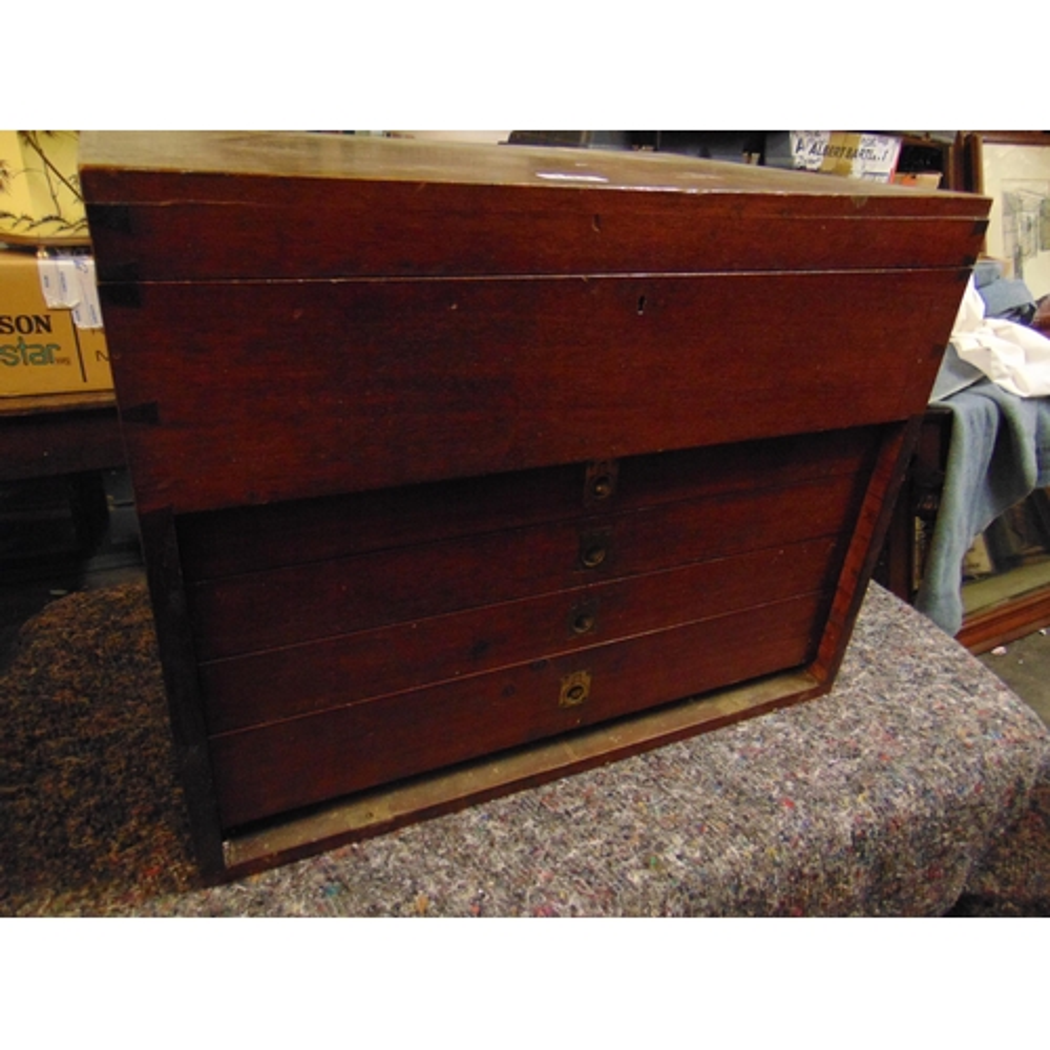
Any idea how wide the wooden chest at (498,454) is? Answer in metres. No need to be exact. Around 0.58 m across.
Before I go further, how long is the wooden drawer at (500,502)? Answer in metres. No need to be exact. Maybe 0.50 m.
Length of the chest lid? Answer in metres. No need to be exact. around 0.56 m
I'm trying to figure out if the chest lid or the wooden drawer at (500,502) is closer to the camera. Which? Closer: the chest lid
